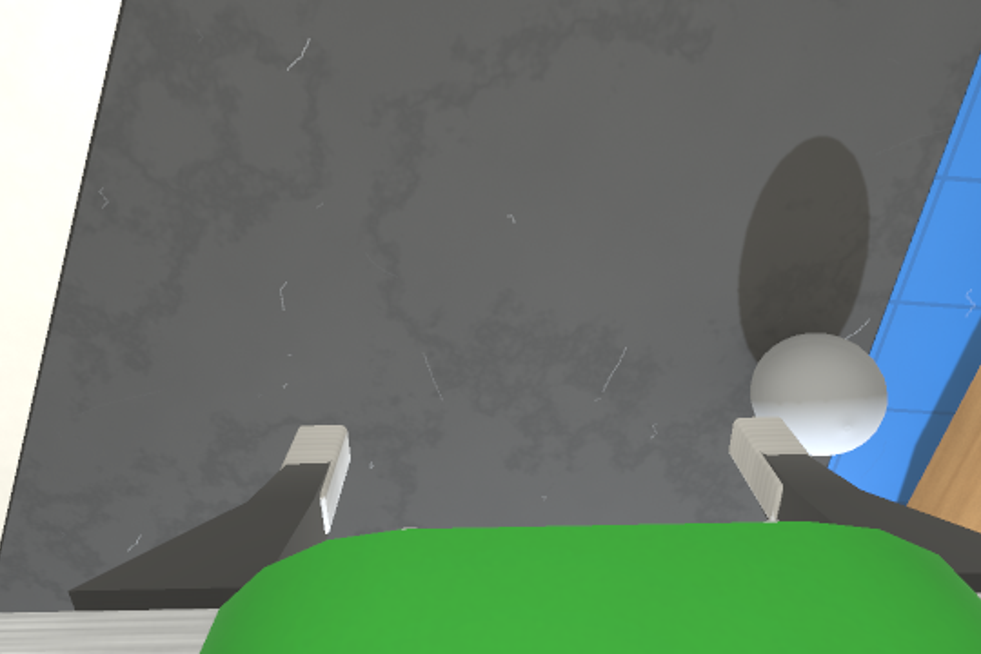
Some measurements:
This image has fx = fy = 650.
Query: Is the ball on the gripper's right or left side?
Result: right
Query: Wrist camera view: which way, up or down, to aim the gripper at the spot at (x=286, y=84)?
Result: up
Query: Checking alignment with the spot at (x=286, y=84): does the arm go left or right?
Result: left
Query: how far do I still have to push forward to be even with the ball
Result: 0.072 m
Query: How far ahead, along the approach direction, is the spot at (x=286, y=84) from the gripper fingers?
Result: 0.106 m
